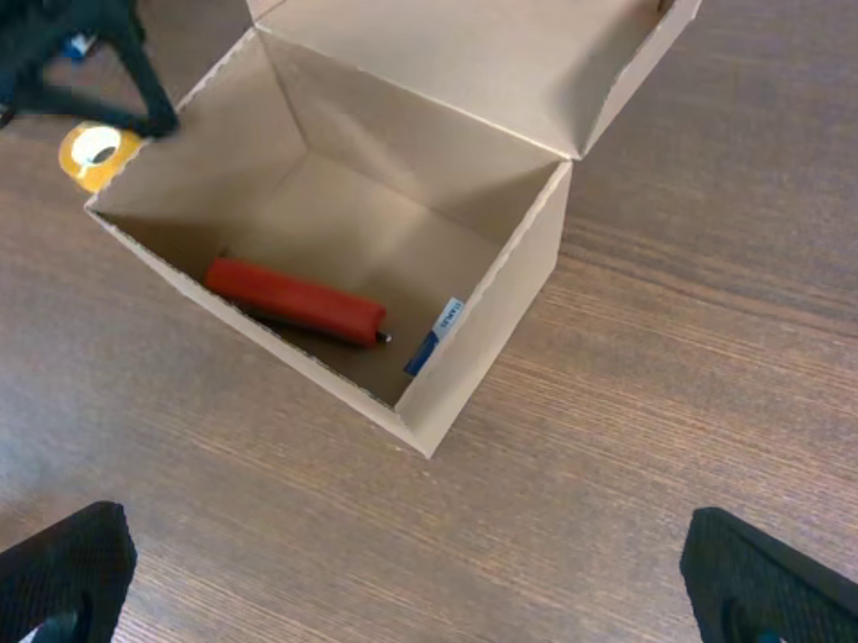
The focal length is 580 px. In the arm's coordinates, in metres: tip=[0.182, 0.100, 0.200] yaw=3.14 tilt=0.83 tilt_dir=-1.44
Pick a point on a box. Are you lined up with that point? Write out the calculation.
Box: at (392, 118)
Where the gripper would land if lowered vertically: (469, 552)
Gap right in the picture ≈ -0.031 m
Gap up in the picture ≈ 0.213 m
Picture right, in the arm's axes = (cos(yaw), sin(yaw)) = (cos(3.14), sin(3.14)) = (-1.000, 0.002)
Picture up, in the arm's axes = (-sin(yaw), cos(yaw)) = (-0.002, -1.000)
Move = gap right × picture right + gap up × picture up = -0.031 × (-1.000, 0.002) + 0.213 × (-0.002, -1.000) = (0.031, -0.213) m
New position = tip + move = (0.182, 0.100) + (0.031, -0.213) = (0.213, -0.113) m
Length of the move = √(0.031² + (-0.213)²) = 0.215 m
Lined up (within 0.02 m)? 0.215 ≥ 0.02, so no
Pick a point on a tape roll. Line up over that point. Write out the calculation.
Tape roll: at (99, 145)
Where the gripper would land if lowered vertically: (469, 552)
Gap right in the picture ≈ -0.260 m
Gap up in the picture ≈ 0.274 m
Picture right, in the arm's axes = (cos(yaw), sin(yaw)) = (cos(3.14), sin(3.14)) = (-1.000, 0.002)
Picture up, in the arm's axes = (-sin(yaw), cos(yaw)) = (-0.002, -1.000)
Move = gap right × picture right + gap up × picture up = -0.260 × (-1.000, 0.002) + 0.274 × (-0.002, -1.000) = (0.259, -0.275) m
New position = tip + move = (0.182, 0.100) + (0.259, -0.275) = (0.441, -0.175) m
Length of the move = √(0.259² + (-0.275)²) = 0.378 m
Lined up already (within 0.02 m)? 0.378 ≥ 0.02, so no
